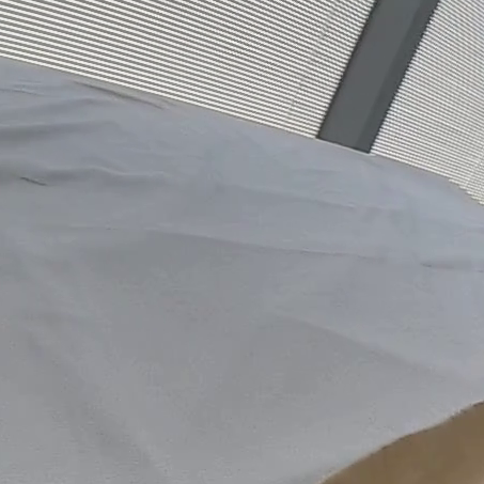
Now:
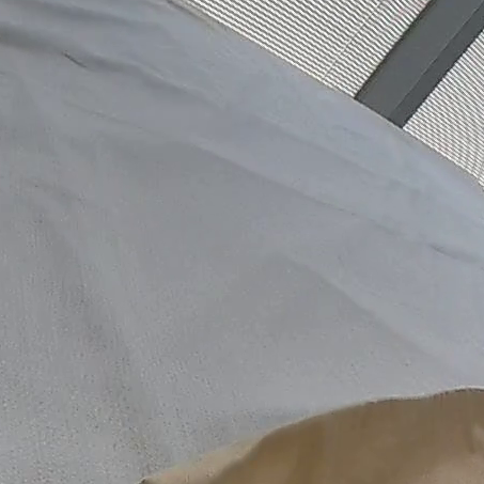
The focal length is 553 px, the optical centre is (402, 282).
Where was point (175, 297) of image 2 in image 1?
[180, 388]
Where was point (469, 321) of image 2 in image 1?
[477, 327]
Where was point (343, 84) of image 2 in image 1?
[303, 125]
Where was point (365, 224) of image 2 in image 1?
[353, 260]
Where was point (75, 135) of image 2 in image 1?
[49, 254]
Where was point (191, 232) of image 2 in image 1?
[182, 318]
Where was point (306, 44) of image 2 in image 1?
[259, 94]
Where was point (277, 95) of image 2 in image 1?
[239, 155]
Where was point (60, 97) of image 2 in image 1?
[27, 221]
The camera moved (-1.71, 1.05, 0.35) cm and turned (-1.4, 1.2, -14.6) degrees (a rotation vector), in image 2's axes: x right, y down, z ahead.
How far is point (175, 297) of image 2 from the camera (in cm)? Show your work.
In image 1: (180, 388)
Lens distortion: too large to triangulate
Depth by eye ~ 30.0 cm
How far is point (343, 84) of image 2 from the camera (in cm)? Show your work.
In image 1: (303, 125)
Lens distortion: too large to triangulate
Depth by eye ~ 147.6 cm
